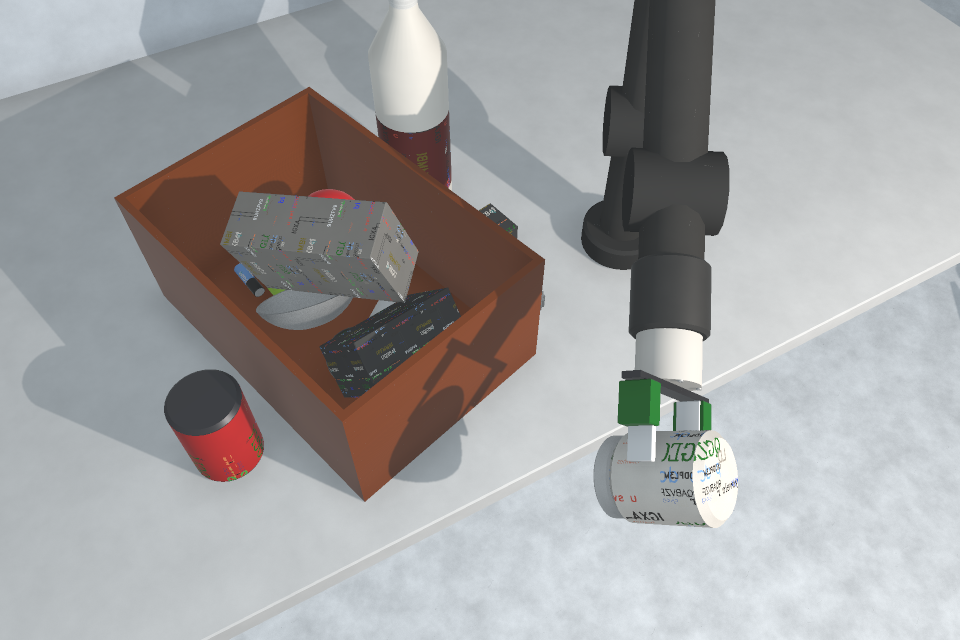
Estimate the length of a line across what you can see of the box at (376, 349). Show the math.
True size ≈ 14.5 cm
Endpoints: (333, 375), (455, 305)
Size in the image = √((455 − 333)² + (375 − 305)²) = 141 px
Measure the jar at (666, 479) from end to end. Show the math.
True size ≈ 11.4 cm
Endpoints: (593, 479), (737, 479)
Size in the image = 737 − 593 = 144 px
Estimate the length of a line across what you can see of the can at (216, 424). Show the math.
True size ≈ 7.0 cm
Endpoints: (181, 442), (249, 408)
Size in the image = √((249 − 181)² + (442 − 408)²) = 76 px
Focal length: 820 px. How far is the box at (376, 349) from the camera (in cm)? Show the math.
Distance from the camera = focal length × true size / size in the image = 820 × 14.5 / 141 = 84.3 cm
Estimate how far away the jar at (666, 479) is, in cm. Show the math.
Distance from the camera = focal length × true size / size in the image = 820 × 11.4 / 144 = 64.9 cm
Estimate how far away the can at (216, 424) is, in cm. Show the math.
Distance from the camera = focal length × true size / size in the image = 820 × 7.0 / 76 = 75.5 cm
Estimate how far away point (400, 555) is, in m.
1.623
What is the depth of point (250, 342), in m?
0.789
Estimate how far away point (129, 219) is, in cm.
87.1
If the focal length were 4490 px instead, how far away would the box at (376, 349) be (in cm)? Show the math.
Distance from the camera = focal length × true size / size in the image = 4490 × 14.5 / 141 = 461.7 cm
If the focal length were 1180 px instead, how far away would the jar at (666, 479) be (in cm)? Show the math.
Distance from the camera = focal length × true size / size in the image = 1180 × 11.4 / 144 = 93.4 cm
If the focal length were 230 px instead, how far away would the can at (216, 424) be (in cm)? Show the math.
Distance from the camera = focal length × true size / size in the image = 230 × 7.0 / 76 = 21.2 cm
